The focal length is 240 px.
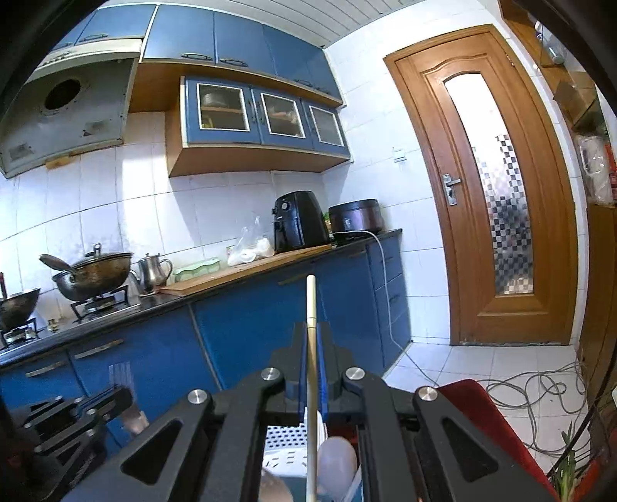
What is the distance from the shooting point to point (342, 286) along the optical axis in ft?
3.236

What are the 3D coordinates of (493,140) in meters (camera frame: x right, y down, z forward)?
(0.985, -0.681, 0.832)

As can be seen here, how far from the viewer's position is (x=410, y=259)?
139.0 centimetres

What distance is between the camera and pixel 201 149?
811mm

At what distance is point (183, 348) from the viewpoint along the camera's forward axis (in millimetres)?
533

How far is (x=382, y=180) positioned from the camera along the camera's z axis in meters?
1.382

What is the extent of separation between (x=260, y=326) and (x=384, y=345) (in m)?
0.807

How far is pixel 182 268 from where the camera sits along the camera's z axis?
930mm

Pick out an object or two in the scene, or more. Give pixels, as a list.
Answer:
- pale chopstick [311, 347]

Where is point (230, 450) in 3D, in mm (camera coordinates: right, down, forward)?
(-20, 46, 44)

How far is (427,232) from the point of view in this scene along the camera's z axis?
1268mm

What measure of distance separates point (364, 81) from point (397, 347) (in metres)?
1.779

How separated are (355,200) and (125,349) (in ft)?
4.995

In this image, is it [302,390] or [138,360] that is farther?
[138,360]

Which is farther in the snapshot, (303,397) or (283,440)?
(283,440)

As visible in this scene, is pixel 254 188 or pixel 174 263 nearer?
pixel 174 263

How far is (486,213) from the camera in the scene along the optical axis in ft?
3.248

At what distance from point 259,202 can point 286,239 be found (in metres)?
0.360
